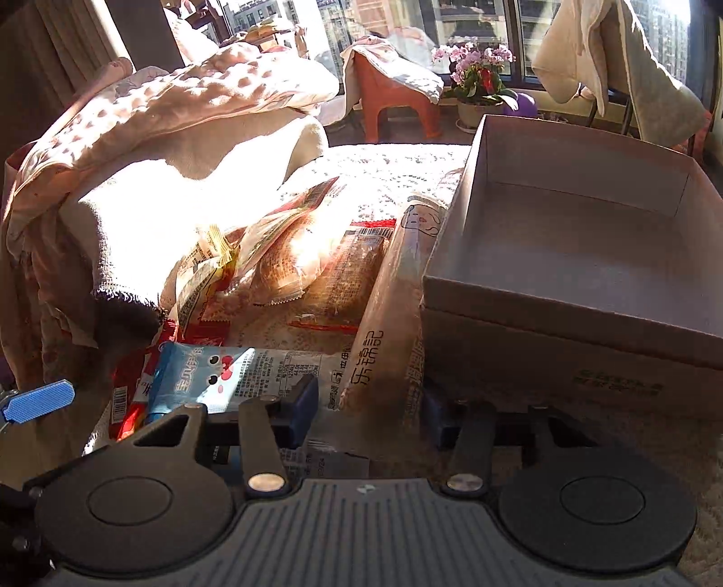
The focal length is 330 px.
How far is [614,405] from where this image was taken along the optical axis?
0.439 ft

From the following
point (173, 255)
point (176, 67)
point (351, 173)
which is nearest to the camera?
point (173, 255)

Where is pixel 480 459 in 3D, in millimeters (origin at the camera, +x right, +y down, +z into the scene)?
(24, 33, 62)

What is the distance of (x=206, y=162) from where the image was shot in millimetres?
269

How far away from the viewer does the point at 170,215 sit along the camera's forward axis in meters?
0.24

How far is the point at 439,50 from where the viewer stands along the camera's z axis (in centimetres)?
140.1

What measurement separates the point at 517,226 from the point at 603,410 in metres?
0.14

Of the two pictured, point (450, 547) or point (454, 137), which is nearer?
point (450, 547)

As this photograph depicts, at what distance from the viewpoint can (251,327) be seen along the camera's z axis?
21.6cm

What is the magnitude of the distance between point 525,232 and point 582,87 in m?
1.93

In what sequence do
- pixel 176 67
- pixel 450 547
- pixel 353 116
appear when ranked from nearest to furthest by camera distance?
1. pixel 450 547
2. pixel 176 67
3. pixel 353 116

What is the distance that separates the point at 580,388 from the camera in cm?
13.7

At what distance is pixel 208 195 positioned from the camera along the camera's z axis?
0.28 m

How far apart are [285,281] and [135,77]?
410 millimetres

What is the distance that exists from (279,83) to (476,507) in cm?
33.5

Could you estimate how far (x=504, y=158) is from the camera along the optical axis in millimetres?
248

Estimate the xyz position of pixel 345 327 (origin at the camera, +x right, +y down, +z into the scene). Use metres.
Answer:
(-0.011, 0.014, 0.194)

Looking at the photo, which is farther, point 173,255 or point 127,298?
point 173,255

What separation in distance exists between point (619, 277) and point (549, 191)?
0.340ft

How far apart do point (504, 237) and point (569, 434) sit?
0.17 meters

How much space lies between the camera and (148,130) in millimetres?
217

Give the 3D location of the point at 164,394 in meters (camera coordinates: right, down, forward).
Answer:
(-0.119, 0.054, 0.169)

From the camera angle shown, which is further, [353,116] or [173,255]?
[353,116]
